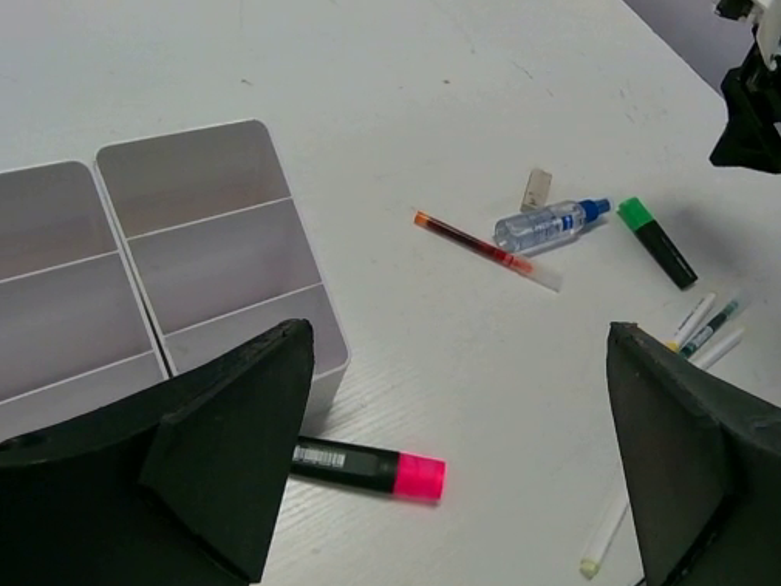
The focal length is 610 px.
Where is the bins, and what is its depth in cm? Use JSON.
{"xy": [198, 181], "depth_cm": 37.6}
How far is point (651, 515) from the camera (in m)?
0.110
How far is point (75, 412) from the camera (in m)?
0.315
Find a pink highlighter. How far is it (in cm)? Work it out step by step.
Location: (367, 469)
Edge pixels: (364, 492), (372, 448)
Size in pixels = sqrt((372 - 364)^2 + (492 - 448)^2) = 45 px
Real size ≈ 2.8 cm
Distance from the camera = focal length * real size / size in pixels = 610 * 2.8 / 45 = 38.0 cm
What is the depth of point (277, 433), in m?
0.124
